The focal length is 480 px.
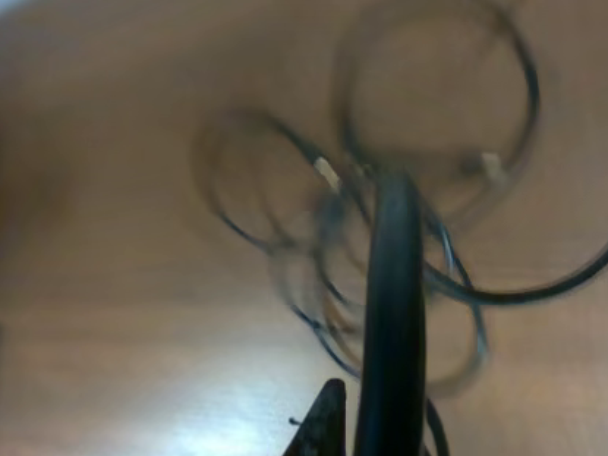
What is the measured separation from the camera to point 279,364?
47.6 cm

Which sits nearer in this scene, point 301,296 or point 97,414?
point 301,296

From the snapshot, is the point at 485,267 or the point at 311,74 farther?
the point at 311,74

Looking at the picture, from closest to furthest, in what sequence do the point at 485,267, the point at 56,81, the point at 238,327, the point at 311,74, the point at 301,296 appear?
the point at 485,267 → the point at 311,74 → the point at 301,296 → the point at 238,327 → the point at 56,81

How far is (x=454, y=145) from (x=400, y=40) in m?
0.097

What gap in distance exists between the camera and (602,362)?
0.316m

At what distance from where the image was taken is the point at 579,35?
30.8cm

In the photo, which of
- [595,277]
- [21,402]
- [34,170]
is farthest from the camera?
[21,402]

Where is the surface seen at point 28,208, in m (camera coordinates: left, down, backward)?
(0.370, -0.025, -0.686)

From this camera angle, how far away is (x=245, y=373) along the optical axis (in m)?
0.502

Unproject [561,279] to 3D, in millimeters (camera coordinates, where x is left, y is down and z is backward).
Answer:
(-188, 37, -327)

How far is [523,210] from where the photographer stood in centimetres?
33.7

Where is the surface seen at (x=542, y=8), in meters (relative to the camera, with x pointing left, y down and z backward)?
(-0.168, -0.155, -0.319)

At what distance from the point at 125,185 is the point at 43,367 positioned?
1.057ft

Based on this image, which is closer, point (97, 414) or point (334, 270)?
point (334, 270)

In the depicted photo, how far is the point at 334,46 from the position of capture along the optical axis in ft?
1.347

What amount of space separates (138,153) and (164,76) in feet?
0.298

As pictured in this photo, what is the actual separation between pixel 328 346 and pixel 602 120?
292mm

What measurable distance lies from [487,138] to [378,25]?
0.131 m

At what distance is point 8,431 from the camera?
2.555ft

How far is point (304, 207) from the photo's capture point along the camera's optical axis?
44.3cm

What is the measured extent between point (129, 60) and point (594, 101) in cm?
47.0

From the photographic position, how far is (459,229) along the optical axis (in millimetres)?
365
